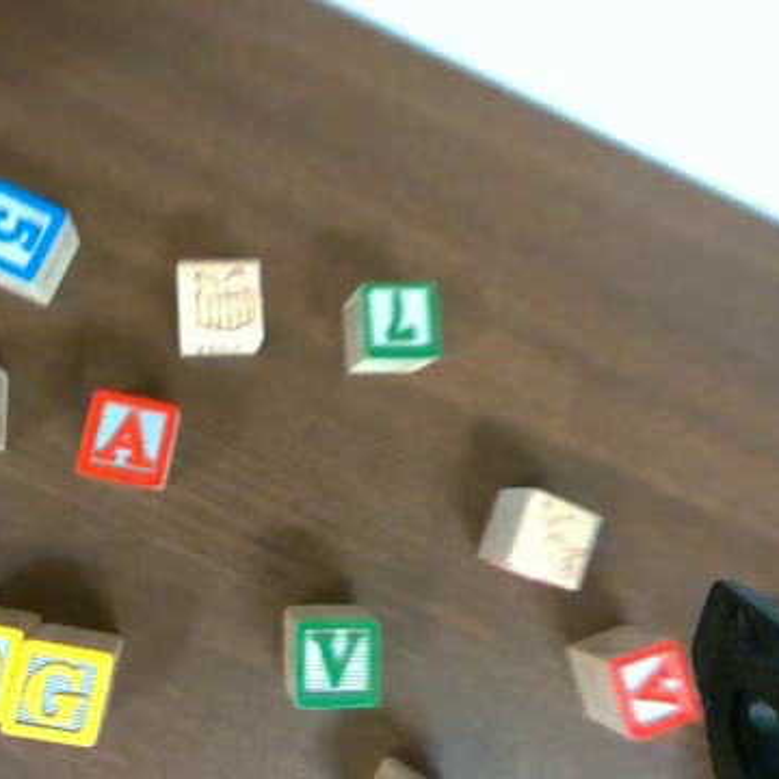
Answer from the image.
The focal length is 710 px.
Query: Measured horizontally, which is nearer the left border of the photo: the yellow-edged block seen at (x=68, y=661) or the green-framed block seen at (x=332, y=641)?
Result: the yellow-edged block
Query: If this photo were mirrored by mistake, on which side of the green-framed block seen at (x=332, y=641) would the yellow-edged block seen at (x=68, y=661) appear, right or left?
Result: right
